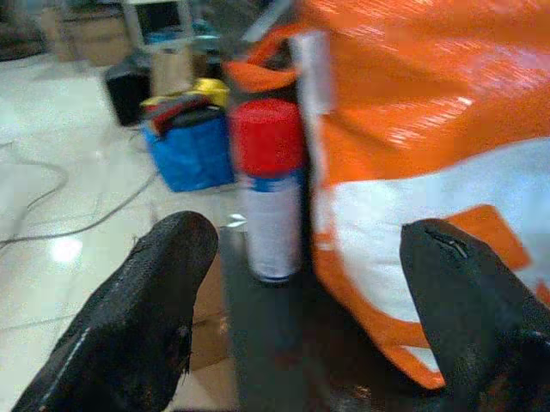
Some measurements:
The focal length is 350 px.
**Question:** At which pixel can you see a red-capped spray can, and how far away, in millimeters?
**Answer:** (x=268, y=193), 345mm

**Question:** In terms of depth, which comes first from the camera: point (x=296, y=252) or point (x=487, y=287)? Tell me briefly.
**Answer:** Comparing how far point (x=296, y=252) and point (x=487, y=287) are from the camera, the nearer is point (x=487, y=287).

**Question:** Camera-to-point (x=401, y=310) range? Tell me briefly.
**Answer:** Seen from the camera, point (x=401, y=310) lies at a depth of 276mm.

